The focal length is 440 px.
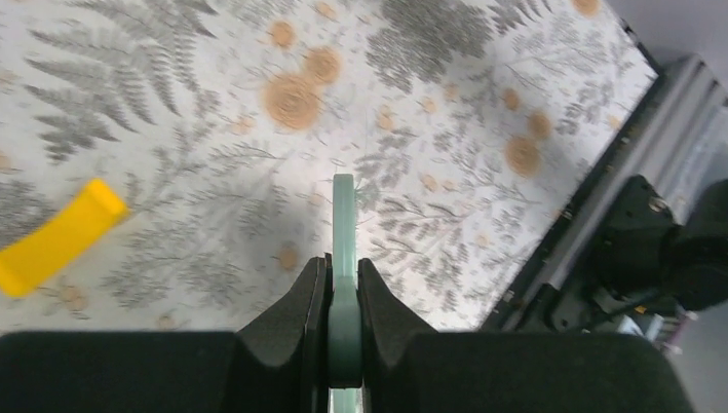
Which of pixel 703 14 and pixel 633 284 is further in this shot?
pixel 703 14

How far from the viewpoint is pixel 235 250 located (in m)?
0.30

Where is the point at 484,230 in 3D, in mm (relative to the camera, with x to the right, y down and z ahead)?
(104, 21, 385)

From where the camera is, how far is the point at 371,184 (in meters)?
0.35

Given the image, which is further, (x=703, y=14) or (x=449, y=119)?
(x=703, y=14)

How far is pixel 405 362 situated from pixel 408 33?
0.39m

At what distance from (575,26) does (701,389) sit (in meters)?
0.40

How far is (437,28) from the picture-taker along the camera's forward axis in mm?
404

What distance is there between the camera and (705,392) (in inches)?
17.80

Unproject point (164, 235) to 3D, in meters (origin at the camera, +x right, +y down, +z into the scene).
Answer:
(-0.131, 0.019, 0.286)

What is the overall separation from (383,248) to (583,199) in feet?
0.76

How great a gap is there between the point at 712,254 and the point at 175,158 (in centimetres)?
37.8

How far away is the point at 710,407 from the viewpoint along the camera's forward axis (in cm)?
45.0

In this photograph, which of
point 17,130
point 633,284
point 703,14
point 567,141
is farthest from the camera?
point 703,14

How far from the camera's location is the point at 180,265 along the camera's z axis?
0.938 ft

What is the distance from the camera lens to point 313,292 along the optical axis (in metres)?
0.11

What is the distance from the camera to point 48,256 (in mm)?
249

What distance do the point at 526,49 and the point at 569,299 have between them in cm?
24.4

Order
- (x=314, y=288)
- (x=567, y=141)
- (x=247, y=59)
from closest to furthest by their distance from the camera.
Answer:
(x=314, y=288) → (x=247, y=59) → (x=567, y=141)

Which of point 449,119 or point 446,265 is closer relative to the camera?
point 446,265

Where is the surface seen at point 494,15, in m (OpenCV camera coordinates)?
(0.127, -0.186, 0.434)

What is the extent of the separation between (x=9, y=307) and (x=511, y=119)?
41.0 centimetres

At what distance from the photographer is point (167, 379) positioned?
0.03 meters
